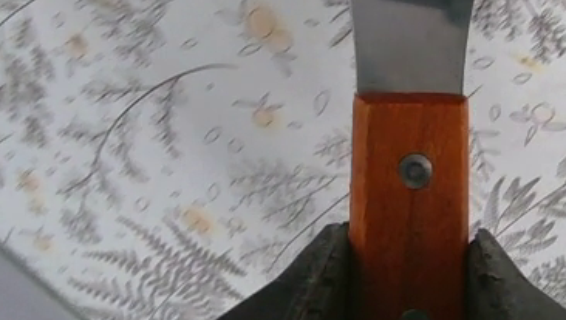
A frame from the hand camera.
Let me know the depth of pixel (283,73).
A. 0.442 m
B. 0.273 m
B.
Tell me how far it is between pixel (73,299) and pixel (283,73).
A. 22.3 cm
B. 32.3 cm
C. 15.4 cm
A.
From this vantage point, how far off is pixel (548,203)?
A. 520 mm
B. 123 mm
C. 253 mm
C.
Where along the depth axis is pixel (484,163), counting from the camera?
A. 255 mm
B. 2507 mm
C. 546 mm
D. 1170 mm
A.
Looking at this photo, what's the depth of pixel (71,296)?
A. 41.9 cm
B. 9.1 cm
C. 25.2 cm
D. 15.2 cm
A.
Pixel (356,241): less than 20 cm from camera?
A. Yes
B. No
A.
